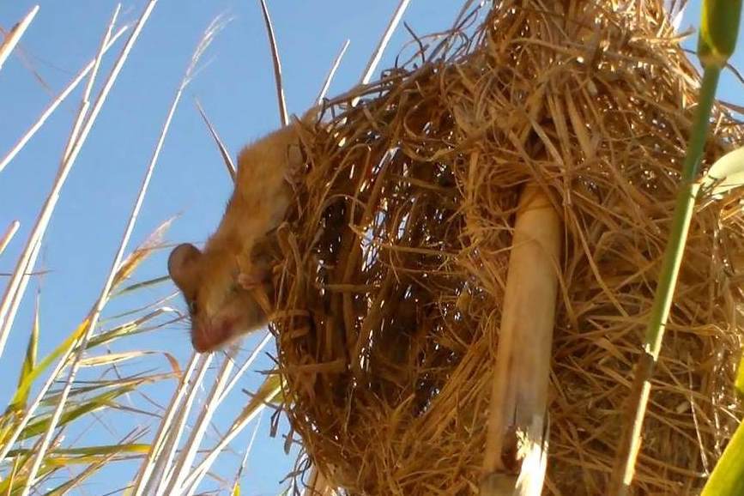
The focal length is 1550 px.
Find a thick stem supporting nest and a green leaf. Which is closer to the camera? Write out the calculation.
Thick stem supporting nest: pixel (524, 354), depth ≈ 56.1 cm
Green leaf: pixel (28, 361), depth ≈ 80.2 cm
Comparison: 56.1 < 80.2
Closer: thick stem supporting nest
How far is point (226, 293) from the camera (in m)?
0.880
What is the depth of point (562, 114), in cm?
59.8
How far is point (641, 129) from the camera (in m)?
0.601
